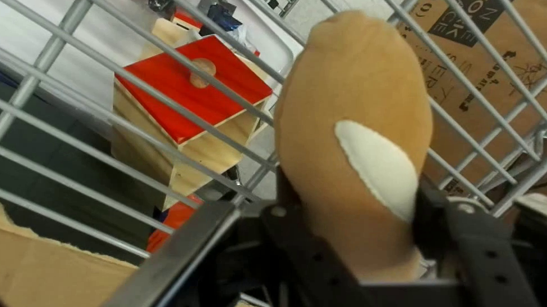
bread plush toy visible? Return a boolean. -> true
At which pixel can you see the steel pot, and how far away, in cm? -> no steel pot in this image
